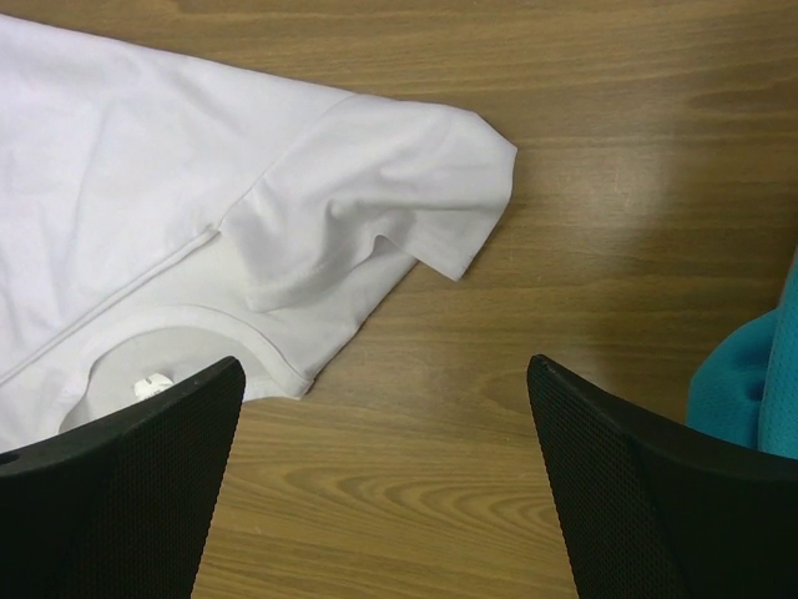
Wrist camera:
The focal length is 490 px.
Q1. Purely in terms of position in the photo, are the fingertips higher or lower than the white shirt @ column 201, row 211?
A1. lower

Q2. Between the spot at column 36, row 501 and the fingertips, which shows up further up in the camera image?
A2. the fingertips

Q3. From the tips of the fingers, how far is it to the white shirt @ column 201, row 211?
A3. roughly 191 mm

